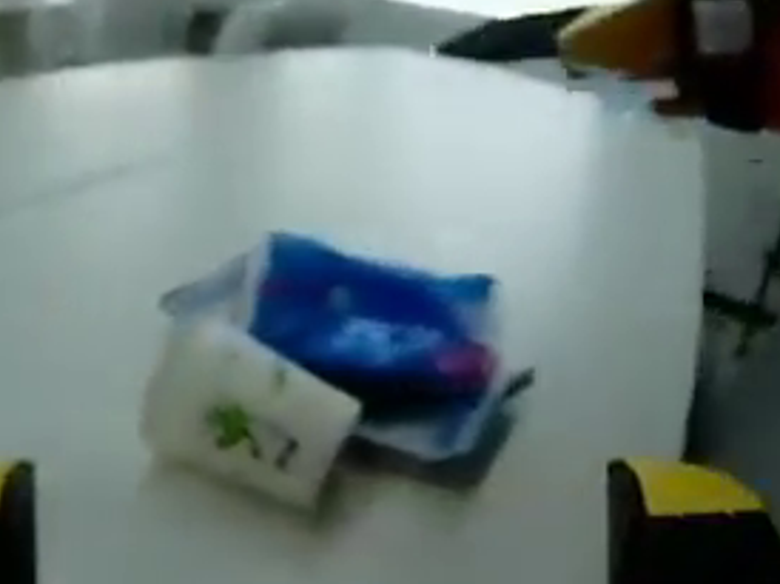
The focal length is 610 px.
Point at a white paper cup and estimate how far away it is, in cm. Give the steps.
Pixel: (232, 411)
Edge pixels: (153, 371), (332, 461)
Apparent size = sqrt((332 - 153)^2 + (461 - 371)^2) = 200 px
Actual size: about 8.3 cm
Depth = focal length * actual size / apparent size = 610 * 8.3 / 200 = 25.3 cm
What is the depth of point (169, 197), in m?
0.582
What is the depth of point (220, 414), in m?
0.236
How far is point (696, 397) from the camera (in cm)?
35.4
